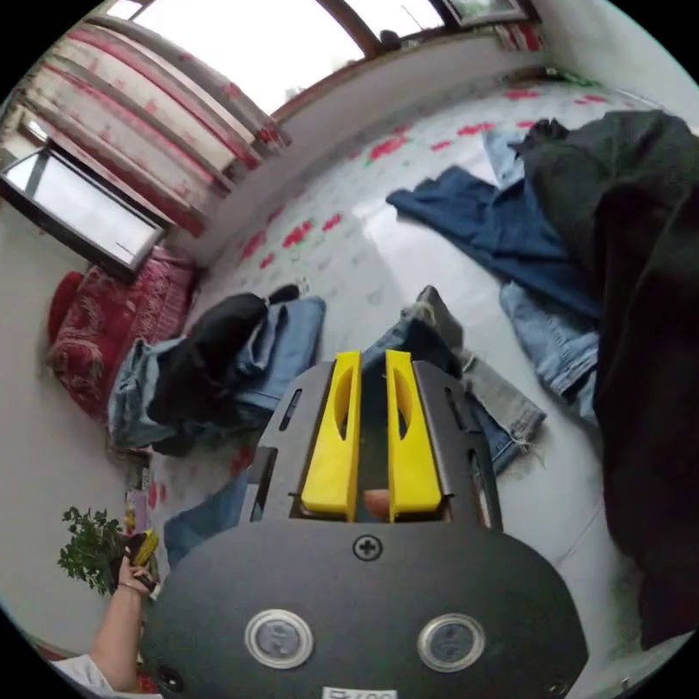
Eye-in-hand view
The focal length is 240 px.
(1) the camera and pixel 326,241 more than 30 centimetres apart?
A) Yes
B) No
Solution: A) Yes
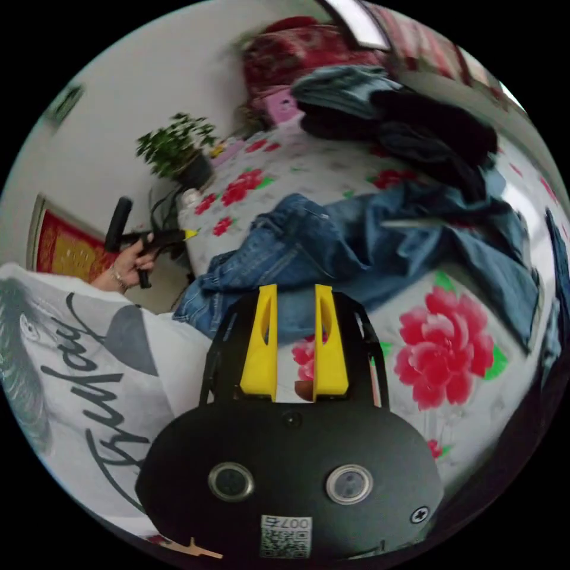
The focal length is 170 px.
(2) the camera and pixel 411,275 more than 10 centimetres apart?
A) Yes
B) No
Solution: A) Yes
